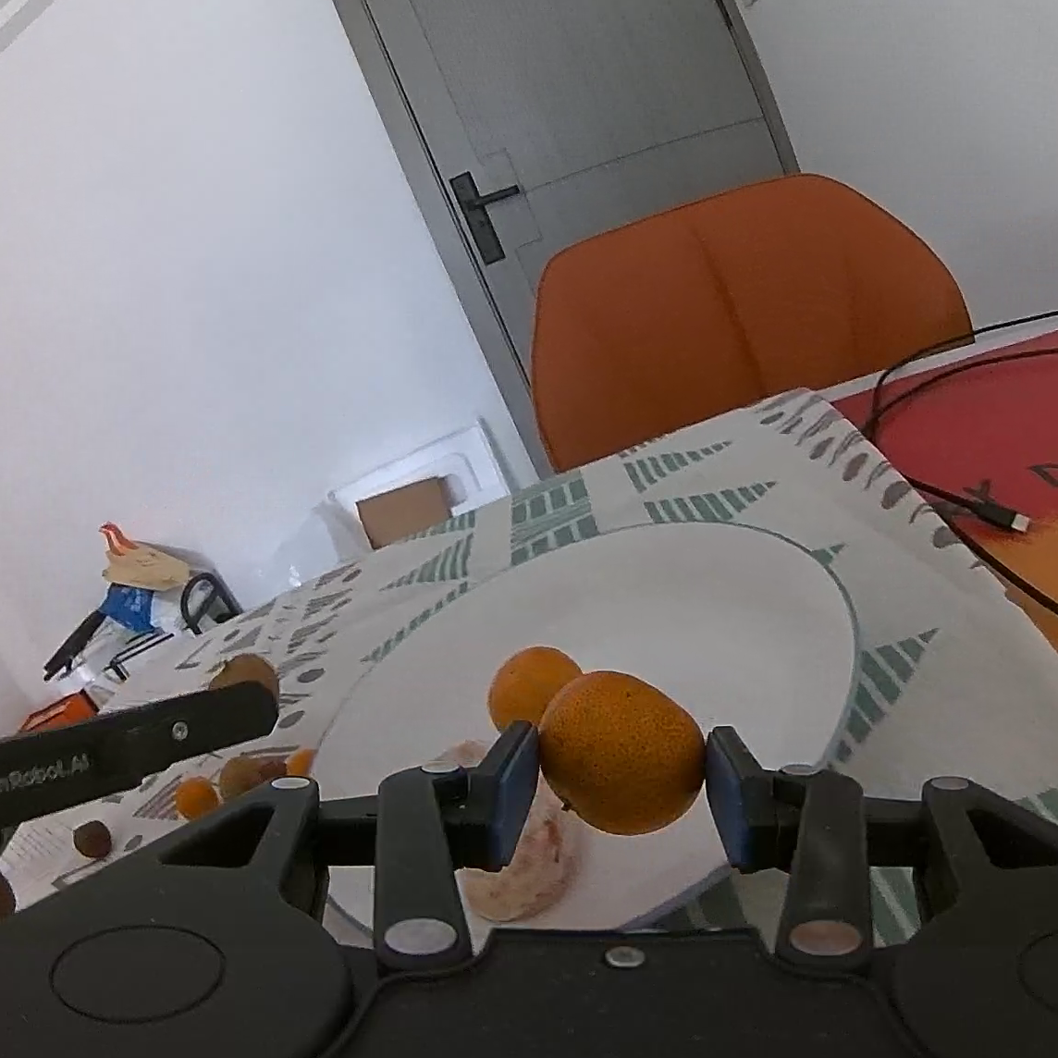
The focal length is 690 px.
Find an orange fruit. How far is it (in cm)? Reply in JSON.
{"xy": [617, 748], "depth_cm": 12.3}
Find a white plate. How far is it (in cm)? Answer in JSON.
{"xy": [731, 619], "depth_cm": 26.0}
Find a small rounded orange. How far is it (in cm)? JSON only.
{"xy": [196, 794], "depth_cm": 29.3}
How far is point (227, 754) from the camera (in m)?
0.335
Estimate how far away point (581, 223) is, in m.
1.469
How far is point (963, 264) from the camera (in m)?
0.977
